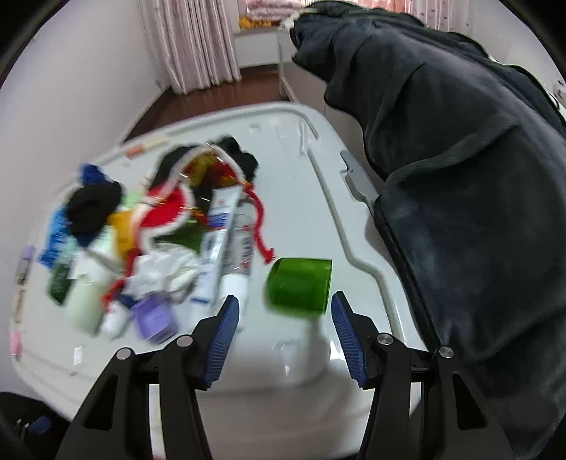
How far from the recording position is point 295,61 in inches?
10.88

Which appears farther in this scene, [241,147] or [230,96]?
[230,96]

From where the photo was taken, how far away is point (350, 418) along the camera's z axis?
0.11 metres

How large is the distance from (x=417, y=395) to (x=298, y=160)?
10.24 inches

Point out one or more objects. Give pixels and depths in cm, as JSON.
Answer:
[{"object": "green translucent cup", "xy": [298, 282], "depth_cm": 14.2}, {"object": "white tabletop", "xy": [301, 198], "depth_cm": 21.0}, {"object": "dark blanket", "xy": [459, 177], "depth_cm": 11.1}]

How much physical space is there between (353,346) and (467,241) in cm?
11.2

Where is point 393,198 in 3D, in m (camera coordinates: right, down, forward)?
(0.085, -0.037, 0.153)

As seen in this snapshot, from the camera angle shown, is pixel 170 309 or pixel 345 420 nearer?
pixel 345 420

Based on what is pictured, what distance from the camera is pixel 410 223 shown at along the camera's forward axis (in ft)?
0.48

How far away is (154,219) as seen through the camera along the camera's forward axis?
0.459 feet

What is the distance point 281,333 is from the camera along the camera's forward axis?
147mm

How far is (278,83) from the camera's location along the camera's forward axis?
1.30 metres

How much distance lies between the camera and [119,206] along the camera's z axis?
0.17 meters

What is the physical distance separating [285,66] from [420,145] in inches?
41.52

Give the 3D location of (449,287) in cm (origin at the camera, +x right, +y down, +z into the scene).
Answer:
(11.8, 3.0, 12.1)

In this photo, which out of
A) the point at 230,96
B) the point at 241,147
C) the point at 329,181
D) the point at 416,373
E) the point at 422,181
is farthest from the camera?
the point at 230,96

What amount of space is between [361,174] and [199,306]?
19.6 centimetres

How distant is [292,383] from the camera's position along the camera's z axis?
128 mm
